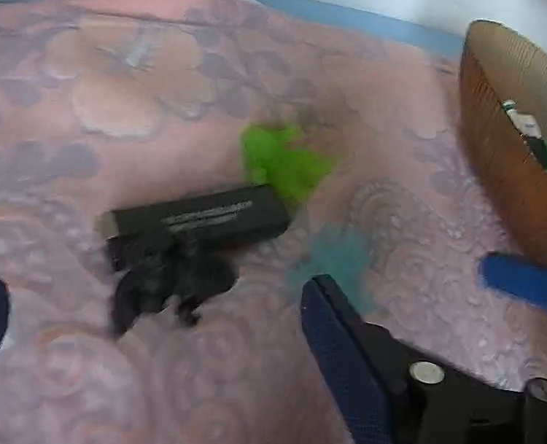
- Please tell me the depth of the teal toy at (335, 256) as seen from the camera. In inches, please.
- roughly 8.0 in
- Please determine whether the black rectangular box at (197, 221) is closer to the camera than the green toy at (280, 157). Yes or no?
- yes
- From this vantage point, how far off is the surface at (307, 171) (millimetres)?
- roughly 207 mm
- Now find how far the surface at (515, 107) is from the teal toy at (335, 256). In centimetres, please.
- roughly 25.4 cm
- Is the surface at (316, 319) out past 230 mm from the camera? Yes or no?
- no
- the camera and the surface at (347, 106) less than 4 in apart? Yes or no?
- no
